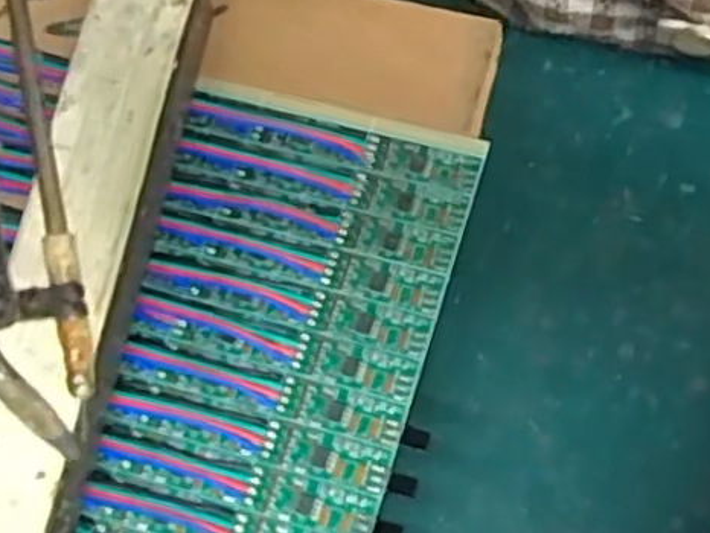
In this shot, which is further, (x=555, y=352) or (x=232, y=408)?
(x=555, y=352)

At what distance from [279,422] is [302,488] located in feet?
0.058

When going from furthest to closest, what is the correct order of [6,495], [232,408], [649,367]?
[649,367]
[232,408]
[6,495]

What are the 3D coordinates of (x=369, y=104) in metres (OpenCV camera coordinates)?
(0.004, -0.045, 0.261)

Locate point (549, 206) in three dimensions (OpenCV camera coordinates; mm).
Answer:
(61, -19, 283)

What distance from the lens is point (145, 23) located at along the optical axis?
24.8 cm

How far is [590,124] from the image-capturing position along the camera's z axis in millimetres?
289

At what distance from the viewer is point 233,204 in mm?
252

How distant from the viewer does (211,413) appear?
0.231 metres

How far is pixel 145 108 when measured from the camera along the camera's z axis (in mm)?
239

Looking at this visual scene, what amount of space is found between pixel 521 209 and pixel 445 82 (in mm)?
48

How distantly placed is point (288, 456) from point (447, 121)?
4.05 inches

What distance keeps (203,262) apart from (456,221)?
0.069m

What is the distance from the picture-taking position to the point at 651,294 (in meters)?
0.267

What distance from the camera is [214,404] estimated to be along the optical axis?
0.231 meters

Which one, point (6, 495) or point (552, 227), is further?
point (552, 227)

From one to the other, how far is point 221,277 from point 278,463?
0.053 m

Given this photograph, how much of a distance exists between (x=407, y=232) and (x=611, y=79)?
9.7 centimetres

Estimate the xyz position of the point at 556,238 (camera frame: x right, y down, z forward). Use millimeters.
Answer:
(62, -9, 279)

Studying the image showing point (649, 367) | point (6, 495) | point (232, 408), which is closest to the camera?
point (6, 495)

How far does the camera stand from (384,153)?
0.255 m

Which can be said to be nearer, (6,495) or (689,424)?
(6,495)

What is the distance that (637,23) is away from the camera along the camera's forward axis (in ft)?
0.883
